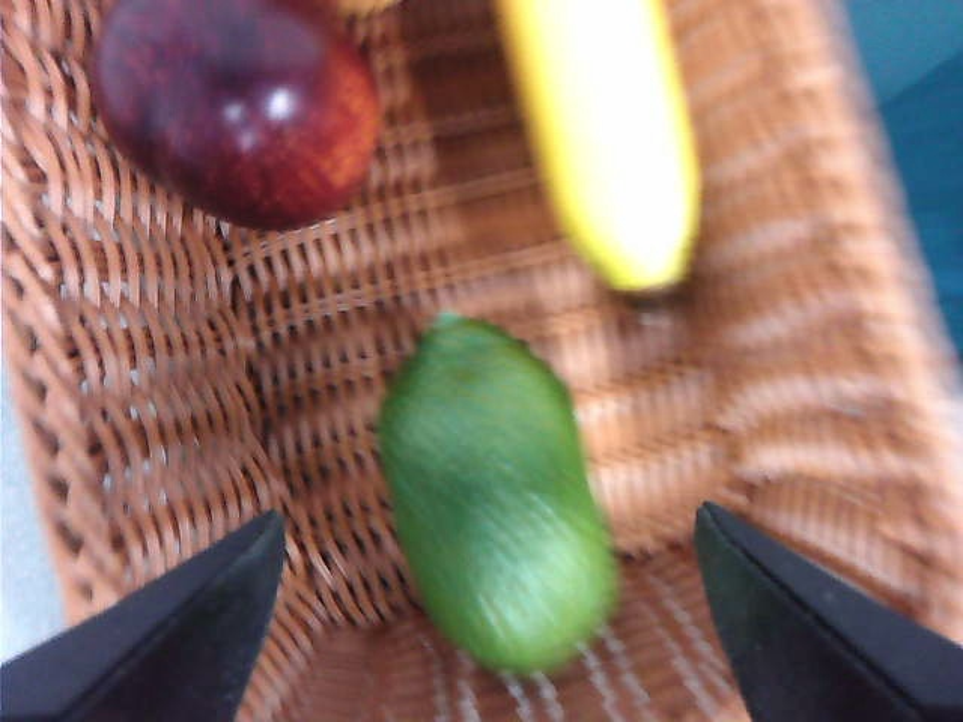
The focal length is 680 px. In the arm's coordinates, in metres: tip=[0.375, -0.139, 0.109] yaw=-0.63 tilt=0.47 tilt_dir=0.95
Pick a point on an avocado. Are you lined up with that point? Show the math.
Avocado: pixel (494, 495)
Where the gripper would land: (498, 512)
Error right in the picture ≈ -0.001 m
Error up in the picture ≈ 0.004 m
Picture right, in the arm's axes = (cos(yaw), sin(yaw)) = (cos(-0.63), sin(-0.63)) = (0.808, -0.589)
Picture up, in the arm's axes = (-sin(yaw), cos(yaw)) = (0.589, 0.808)
Move = error right · picture right + error up · picture up = -0.001 · (0.808, -0.589) + 0.004 · (0.589, 0.808) = (0.002, 0.004) m
New position = tip + move = (0.375, -0.139) + (0.002, 0.004) = (0.377, -0.135) m
Distance to move = √(0.002² + 0.004²) = 0.004 m
Lined up (within 0.02 m)? 0.004 < 0.02, so yes
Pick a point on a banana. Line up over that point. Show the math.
Banana: pixel (602, 130)
Where the gripper would land: (498, 512)
Error right in the picture ≈ 0.026 m
Error up in the picture ≈ 0.091 m
Picture right, in the arm's axes = (cos(yaw), sin(yaw)) = (cos(-0.63), sin(-0.63)) = (0.808, -0.589)
Picture up, in the arm's axes = (-sin(yaw), cos(yaw)) = (0.589, 0.808)
Move = error right · picture right + error up · picture up = 0.026 · (0.808, -0.589) + 0.091 · (0.589, 0.808) = (0.075, 0.058) m
New position = tip + move = (0.375, -0.139) + (0.075, 0.058) = (0.450, -0.081) m
Distance to move = √(0.075² + 0.058²) = 0.095 m
Lined up already (within 0.02 m)? 0.095 ≥ 0.02, so no
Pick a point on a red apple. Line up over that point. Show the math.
Red apple: pixel (233, 107)
Where the gripper would land: (498, 512)
Error right in the picture ≈ -0.056 m
Error up in the picture ≈ 0.087 m
Picture right, in the arm's axes = (cos(yaw), sin(yaw)) = (cos(-0.63), sin(-0.63)) = (0.808, -0.589)
Picture up, in the arm's axes = (-sin(yaw), cos(yaw)) = (0.589, 0.808)
Move = error right · picture right + error up · picture up = -0.056 · (0.808, -0.589) + 0.087 · (0.589, 0.808) = (0.006, 0.103) m
New position = tip + move = (0.375, -0.139) + (0.006, 0.103) = (0.381, -0.036) m
Distance to move = √(0.006² + 0.103²) = 0.103 m
Lined up already (within 0.02 m)? 0.103 ≥ 0.02, so no
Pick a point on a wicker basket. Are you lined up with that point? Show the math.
Wicker basket: pixel (151, 421)
Where the gripper would land: (498, 512)
Error right in the picture ≈ -0.083 m
Error up in the picture ≈ 0.022 m
Picture right, in the arm's axes = (cos(yaw), sin(yaw)) = (cos(-0.63), sin(-0.63)) = (0.808, -0.589)
Picture up, in the arm's axes = (-sin(yaw), cos(yaw)) = (0.589, 0.808)
Move = error right · picture right + error up · picture up = -0.083 · (0.808, -0.589) + 0.022 · (0.589, 0.808) = (-0.054, 0.067) m
New position = tip + move = (0.375, -0.139) + (-0.054, 0.067) = (0.321, -0.072) m
Distance to move = √((-0.054)² + 0.067²) = 0.086 m
Lined up (within 0.02 m)? 0.086 ≥ 0.02, so no
